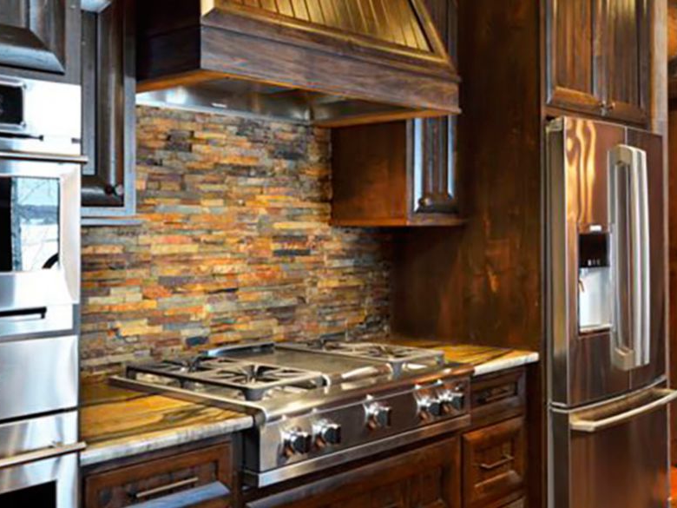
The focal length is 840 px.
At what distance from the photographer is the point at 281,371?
2522mm

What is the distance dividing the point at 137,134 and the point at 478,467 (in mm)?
1592

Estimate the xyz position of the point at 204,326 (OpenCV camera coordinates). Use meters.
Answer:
(-0.46, 0.25, 2.90)

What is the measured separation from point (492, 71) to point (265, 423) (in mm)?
1818

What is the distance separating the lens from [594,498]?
3.20 metres

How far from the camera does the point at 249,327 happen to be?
3.06m

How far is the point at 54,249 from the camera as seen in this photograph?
5.39ft

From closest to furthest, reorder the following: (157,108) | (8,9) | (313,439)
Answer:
(8,9) → (313,439) → (157,108)

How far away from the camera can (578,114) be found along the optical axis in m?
3.33

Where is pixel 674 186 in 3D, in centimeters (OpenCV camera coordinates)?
(198, -40, 496)

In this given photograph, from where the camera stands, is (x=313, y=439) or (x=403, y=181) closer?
(x=313, y=439)

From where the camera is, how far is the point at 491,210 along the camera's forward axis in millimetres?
3294

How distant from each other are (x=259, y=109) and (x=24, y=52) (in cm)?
144

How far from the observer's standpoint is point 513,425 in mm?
3096

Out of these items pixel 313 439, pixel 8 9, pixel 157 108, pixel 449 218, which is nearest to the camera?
pixel 8 9

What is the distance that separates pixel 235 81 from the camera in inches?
101

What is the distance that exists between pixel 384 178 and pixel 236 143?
58 centimetres

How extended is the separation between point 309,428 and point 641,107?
2.35 metres

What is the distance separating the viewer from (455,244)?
11.1 feet

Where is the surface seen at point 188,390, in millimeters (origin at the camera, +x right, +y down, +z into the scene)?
(-412, 375, 2327)

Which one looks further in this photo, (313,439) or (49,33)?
(313,439)

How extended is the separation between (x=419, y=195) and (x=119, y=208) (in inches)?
50.8

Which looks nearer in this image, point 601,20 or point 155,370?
point 155,370
